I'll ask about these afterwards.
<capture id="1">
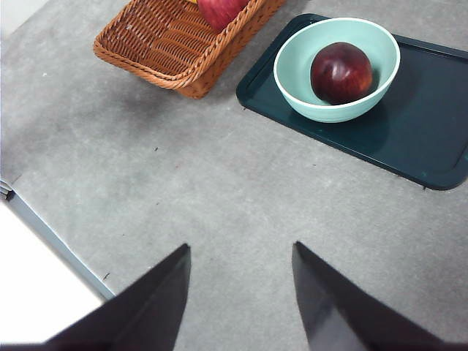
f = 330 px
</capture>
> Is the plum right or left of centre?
right
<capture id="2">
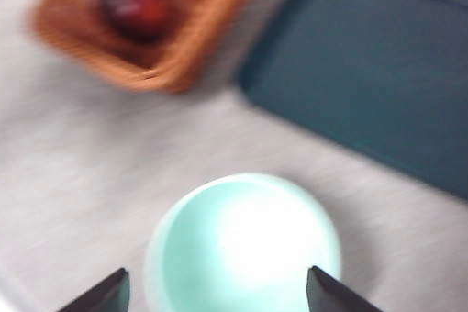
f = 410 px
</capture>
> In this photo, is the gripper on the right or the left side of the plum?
right
